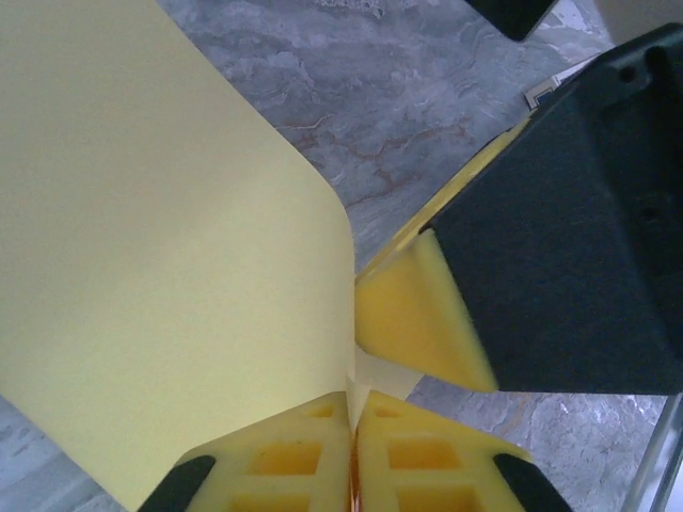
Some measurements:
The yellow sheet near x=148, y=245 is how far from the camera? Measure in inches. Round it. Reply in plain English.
In camera coordinates, the yellow sheet near x=148, y=245 has a depth of 5 in.
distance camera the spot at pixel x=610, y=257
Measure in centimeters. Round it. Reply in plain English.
Seen from the camera, the spot at pixel x=610, y=257 lies at a depth of 8 cm.
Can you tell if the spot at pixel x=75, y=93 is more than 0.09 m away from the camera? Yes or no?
Yes
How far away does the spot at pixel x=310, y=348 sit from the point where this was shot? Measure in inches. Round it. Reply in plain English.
Seen from the camera, the spot at pixel x=310, y=348 lies at a depth of 6 in.
